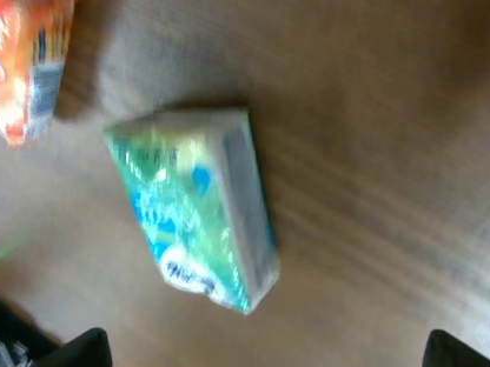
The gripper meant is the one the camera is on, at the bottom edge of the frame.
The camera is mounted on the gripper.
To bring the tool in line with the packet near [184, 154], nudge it left.
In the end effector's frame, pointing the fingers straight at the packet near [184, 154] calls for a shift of 24 millimetres to the left and 38 millimetres up.
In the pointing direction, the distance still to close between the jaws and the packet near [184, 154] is 43 millimetres.
